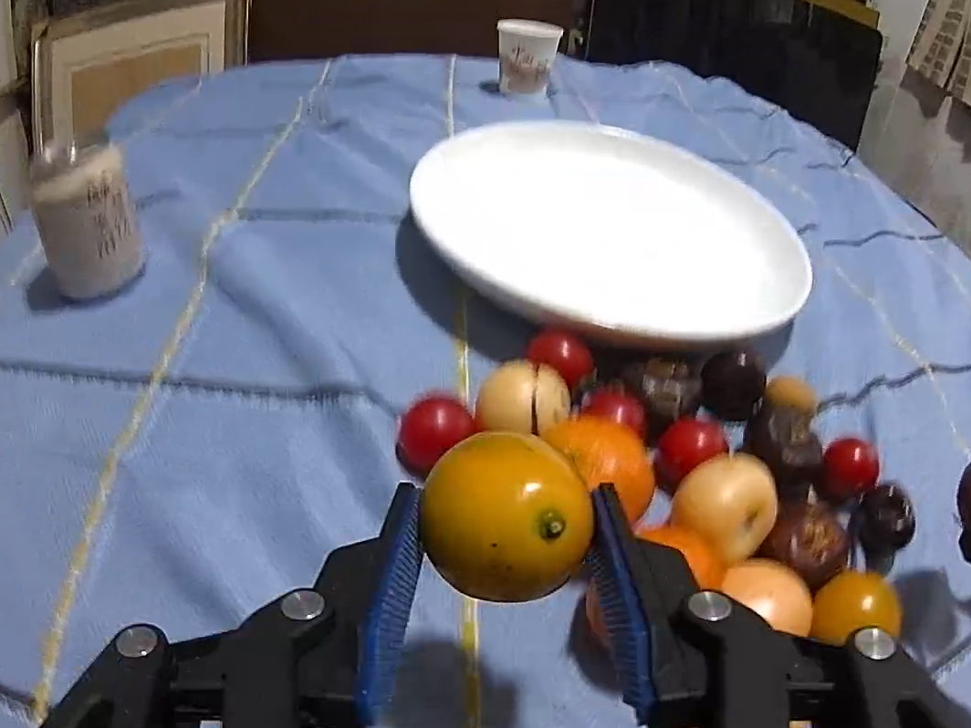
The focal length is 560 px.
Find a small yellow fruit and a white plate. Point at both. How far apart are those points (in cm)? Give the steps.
Small yellow fruit: pixel (504, 504), depth ≈ 9.9 cm
White plate: pixel (605, 232), depth ≈ 36.0 cm
Gap in the image plane ≈ 13.0 cm
Depth gap = 36.0 - 9.9 = 26.1 cm
Distance = √(gap in the image plane² + depth gap²) = √(13.0² + 26.1²) = 29.2 cm
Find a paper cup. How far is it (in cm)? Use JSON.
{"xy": [524, 43], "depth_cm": 53.2}
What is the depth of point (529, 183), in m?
0.390
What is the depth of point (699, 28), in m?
1.236
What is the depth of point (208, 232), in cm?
31.6
